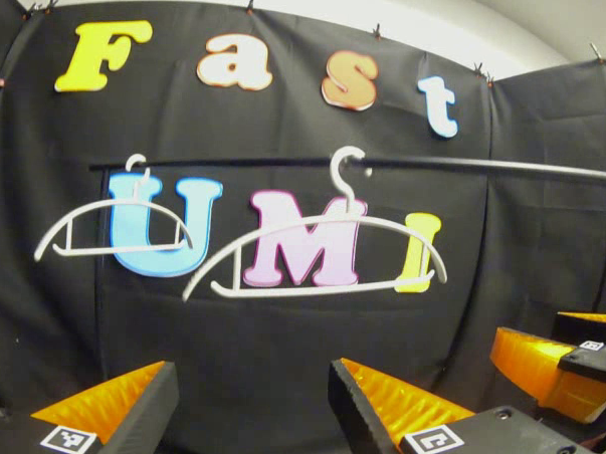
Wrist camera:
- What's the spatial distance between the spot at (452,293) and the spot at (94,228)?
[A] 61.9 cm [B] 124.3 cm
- B
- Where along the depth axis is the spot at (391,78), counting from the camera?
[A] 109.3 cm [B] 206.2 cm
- A
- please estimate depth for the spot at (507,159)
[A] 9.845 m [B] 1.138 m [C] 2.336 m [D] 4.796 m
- B
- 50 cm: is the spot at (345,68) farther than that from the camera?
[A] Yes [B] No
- A
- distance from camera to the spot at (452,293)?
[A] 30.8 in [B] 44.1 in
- B
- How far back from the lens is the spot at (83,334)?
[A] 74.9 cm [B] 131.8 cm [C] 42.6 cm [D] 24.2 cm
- A
